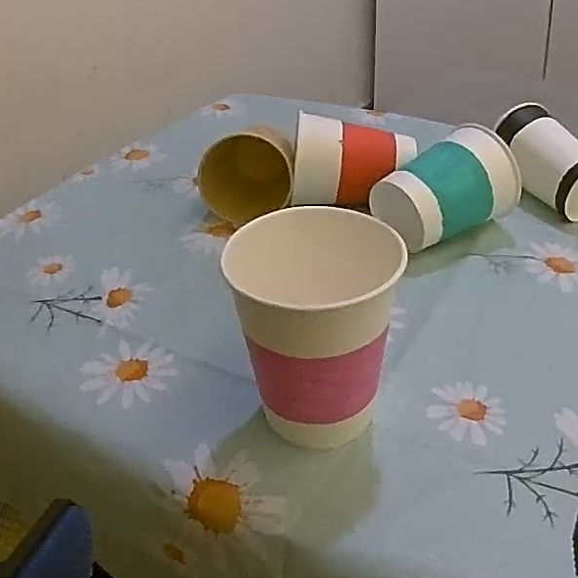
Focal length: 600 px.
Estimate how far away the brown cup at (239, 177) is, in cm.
45.0
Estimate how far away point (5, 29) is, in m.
0.661
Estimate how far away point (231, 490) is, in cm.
25.6
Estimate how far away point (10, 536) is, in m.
0.459
